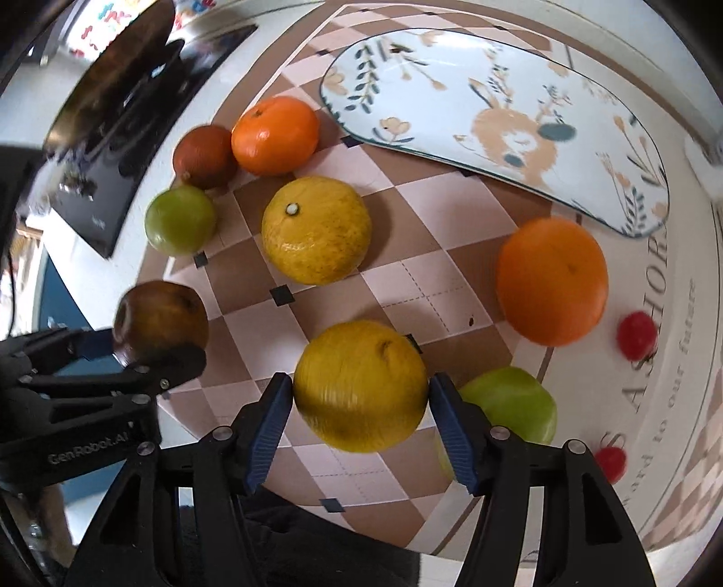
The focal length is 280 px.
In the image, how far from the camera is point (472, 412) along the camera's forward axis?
0.268 feet

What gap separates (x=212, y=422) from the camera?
6.98 inches

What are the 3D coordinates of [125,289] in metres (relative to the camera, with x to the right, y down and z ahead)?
(-0.246, -0.018, 0.217)

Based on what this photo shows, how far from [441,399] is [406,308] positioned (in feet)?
0.23

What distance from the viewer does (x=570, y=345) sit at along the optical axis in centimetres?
13.3

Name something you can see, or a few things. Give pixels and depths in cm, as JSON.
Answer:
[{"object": "green apple", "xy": [511, 402], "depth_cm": 9.6}, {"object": "large orange", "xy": [551, 280], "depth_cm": 9.7}, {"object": "dark red apple", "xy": [161, 319], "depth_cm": 12.5}, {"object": "round yellow citrus fruit", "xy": [360, 384], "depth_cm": 9.9}]

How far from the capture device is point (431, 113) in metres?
0.16

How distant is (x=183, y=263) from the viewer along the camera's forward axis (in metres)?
0.20

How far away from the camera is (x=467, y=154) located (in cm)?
14.4

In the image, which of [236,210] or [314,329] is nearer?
[314,329]

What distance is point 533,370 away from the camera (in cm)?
13.7

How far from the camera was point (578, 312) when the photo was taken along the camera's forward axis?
0.10 meters

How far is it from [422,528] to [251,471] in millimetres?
148

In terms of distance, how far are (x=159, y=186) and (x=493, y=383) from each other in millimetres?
336

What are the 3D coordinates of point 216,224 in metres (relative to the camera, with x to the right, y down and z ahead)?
(-0.113, -0.065, 0.193)

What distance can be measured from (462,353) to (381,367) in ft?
0.22

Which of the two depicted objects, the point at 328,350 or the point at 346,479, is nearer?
the point at 328,350

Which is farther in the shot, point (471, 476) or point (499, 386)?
point (499, 386)
